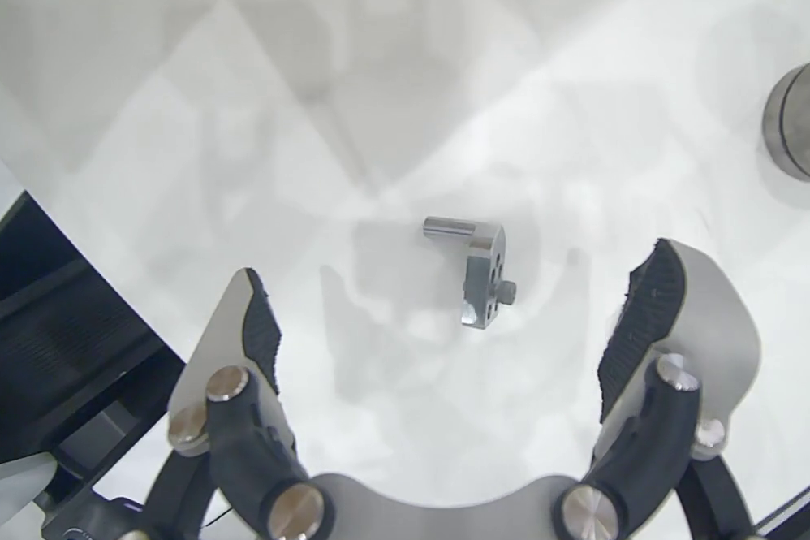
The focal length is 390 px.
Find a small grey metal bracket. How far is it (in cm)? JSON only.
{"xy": [482, 272], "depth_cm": 15.2}
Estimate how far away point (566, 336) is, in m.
0.180
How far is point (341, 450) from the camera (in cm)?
20.0
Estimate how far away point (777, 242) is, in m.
0.164
